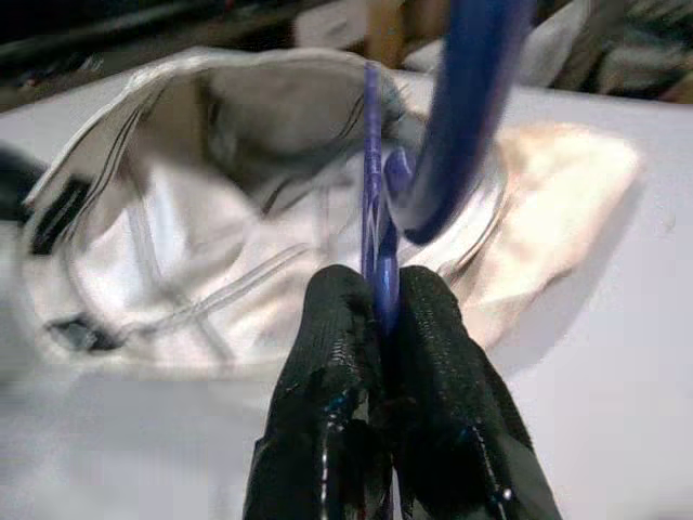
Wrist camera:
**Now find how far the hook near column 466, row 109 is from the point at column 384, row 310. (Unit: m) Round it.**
0.04 m.

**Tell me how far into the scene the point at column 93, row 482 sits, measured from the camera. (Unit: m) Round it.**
0.22 m.

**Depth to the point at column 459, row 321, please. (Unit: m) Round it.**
0.08 m.

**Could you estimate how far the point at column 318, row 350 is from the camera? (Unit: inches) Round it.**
3 in.

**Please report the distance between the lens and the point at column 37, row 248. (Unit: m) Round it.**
0.23 m.

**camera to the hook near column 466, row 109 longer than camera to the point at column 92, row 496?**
No.

